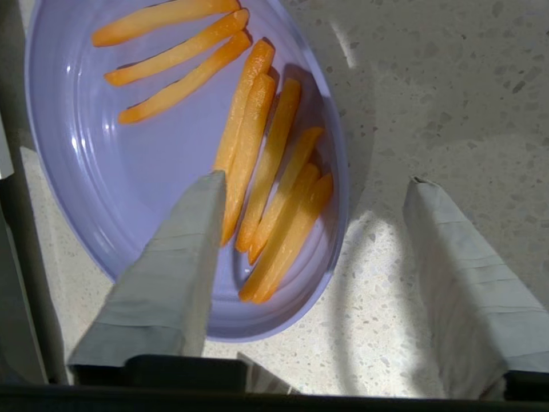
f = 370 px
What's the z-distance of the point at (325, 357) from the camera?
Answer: ~212 mm
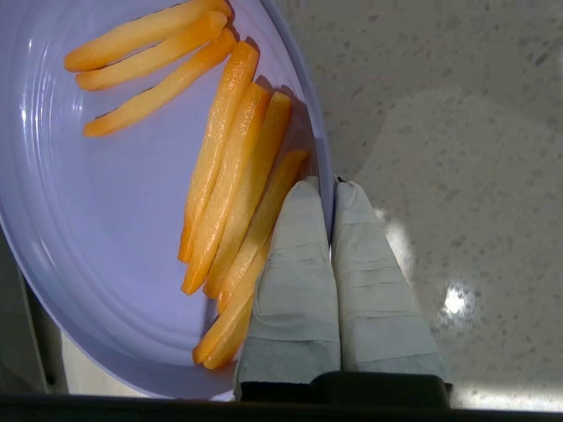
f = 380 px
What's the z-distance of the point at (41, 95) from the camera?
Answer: ~212 mm
